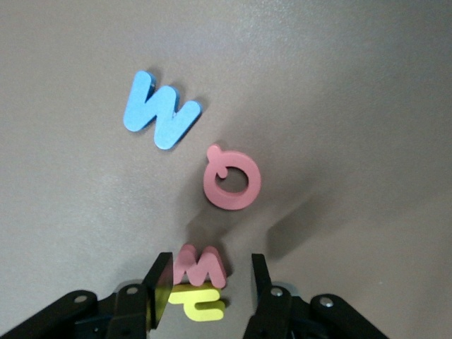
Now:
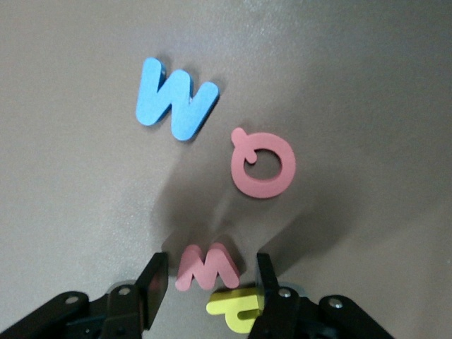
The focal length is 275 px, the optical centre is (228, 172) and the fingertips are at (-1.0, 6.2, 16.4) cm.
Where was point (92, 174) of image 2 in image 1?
[78, 166]
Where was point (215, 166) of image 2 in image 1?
[190, 174]
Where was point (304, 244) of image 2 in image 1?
[270, 247]
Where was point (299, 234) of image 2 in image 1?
[264, 239]
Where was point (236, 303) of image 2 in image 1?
[196, 295]
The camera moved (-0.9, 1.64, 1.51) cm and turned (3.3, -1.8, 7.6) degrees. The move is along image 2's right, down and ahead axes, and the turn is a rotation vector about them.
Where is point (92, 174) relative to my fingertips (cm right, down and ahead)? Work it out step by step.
Match in image 1: (78, 166)
Lens distortion: small
Corrected for the turn = (78, 166) rotated by (-3.3, 1.8, -7.6) degrees = (90, 201)
Disparity in y = 201 - 174 = 27 px
Pixels from centre = 201 - 172 = 29 px
Depth = (focal length * move down - pixels from centre * move ahead) / disparity = (275 * 1.64 - 29 * 1.51) / 27 = (451 - 43.79) / 27 = 407.21 / 27 = 15.1 cm
Right of the camera = (x - centre x) * depth / focal length = (92 - 228) * 15.1 / 275 = -7.5 cm
Down from the camera = (y - centre y) * depth / focal length = (174 - 172) * 15.1 / 275 = 0.1 cm
Offset = (right, down, depth) - fingertips = (-7.5, 0.1, 15.1) - (-1.0, 6.2, 16.4) = (-6.5, -6.1, -1.3) cm
Between the fingers? no
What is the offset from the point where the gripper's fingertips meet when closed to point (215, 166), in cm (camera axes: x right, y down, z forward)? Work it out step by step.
Match in image 1: (190, 174)
Lens distortion: small
Corrected for the turn = (190, 174) rotated by (-3.3, 1.8, -7.6) degrees = (200, 194)
Disparity in y = 194 - 166 = 28 px
Pixels from centre = 194 - 172 = 22 px
Depth = (focal length * move down - pixels from centre * move ahead) / disparity = (275 * 1.64 - 22 * 1.51) / 28 = (451 - 33.22) / 28 = 417.78 / 28 = 14.9 cm
Right of the camera = (x - centre x) * depth / focal length = (215 - 228) * 14.9 / 275 = -0.7 cm
Down from the camera = (y - centre y) * depth / focal length = (166 - 172) * 14.9 / 275 = -0.3 cm
Offset = (right, down, depth) - fingertips = (-0.7, -0.3, 14.9) - (-1.0, 6.2, 16.4) = (0.3, -6.5, -1.5) cm
Between the fingers? no
